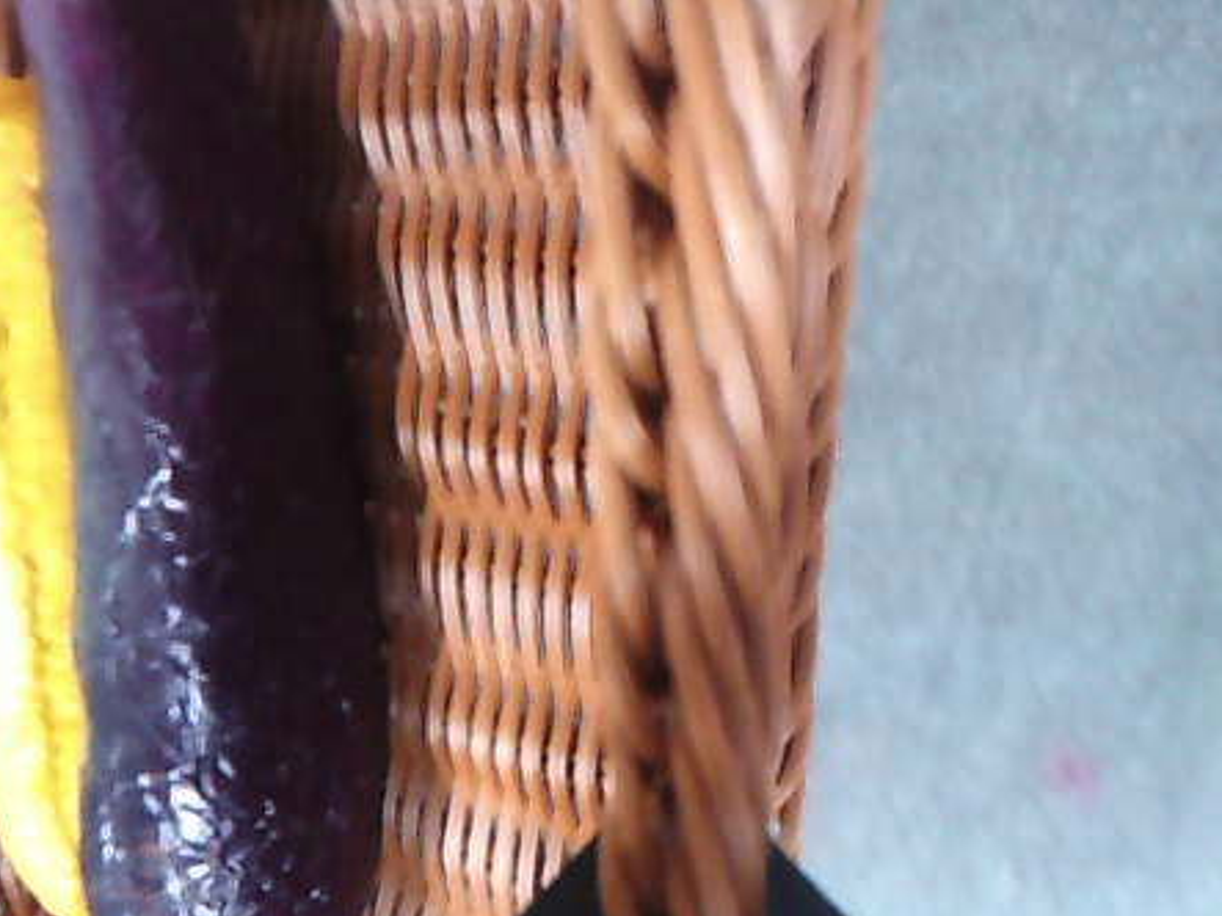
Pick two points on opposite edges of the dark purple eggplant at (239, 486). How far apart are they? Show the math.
Real size ≈ 3.4 cm
Edge pixels: (78, 499), (358, 478)
Size in the image = √((358 - 78)² + (499 - 478)²) = 281 px
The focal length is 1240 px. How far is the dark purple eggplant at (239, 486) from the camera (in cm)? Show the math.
Distance from the camera = focal length · real size / size in the image = 1240 · 3.4 / 281 = 15.0 cm
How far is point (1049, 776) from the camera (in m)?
0.248
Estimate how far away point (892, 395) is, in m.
0.251
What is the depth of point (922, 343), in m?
0.248
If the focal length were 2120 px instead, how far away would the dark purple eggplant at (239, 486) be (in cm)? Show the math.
Distance from the camera = focal length · real size / size in the image = 2120 · 3.4 / 281 = 25.7 cm
